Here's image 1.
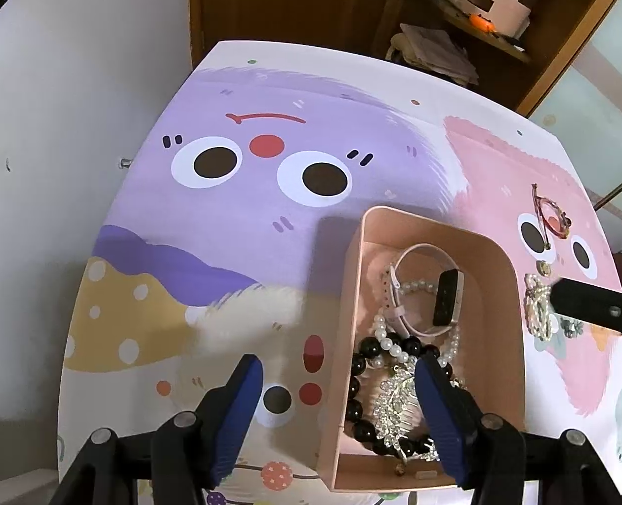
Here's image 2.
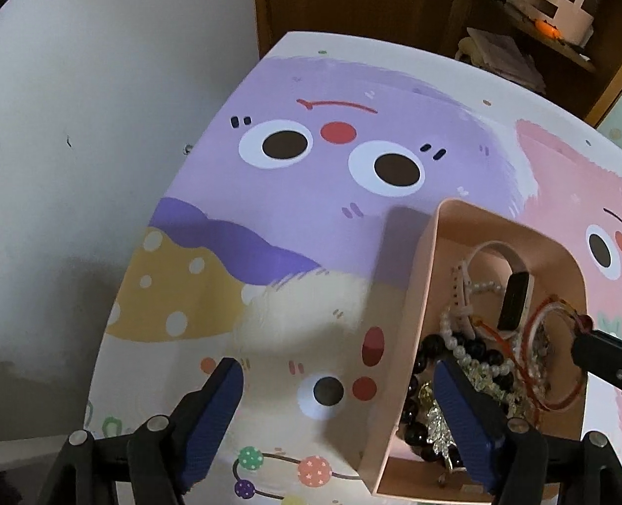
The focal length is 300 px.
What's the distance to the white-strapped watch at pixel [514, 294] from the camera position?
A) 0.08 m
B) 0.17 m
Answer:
B
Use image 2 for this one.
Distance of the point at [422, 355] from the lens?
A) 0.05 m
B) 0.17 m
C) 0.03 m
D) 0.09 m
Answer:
B
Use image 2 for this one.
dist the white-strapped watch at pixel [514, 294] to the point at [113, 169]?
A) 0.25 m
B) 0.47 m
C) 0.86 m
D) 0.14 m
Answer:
C
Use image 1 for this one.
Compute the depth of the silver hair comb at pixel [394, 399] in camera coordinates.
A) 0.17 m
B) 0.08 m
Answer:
A
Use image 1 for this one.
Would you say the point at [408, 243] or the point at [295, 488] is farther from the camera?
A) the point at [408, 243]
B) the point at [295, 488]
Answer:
A
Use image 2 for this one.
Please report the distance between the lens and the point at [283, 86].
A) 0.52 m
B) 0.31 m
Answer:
B
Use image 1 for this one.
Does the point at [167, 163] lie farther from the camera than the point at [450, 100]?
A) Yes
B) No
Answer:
B
